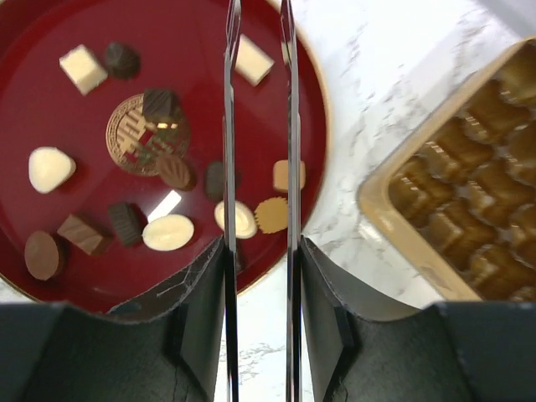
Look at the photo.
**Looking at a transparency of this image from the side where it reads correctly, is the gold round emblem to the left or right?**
left

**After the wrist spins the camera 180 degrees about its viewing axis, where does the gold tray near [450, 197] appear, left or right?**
left

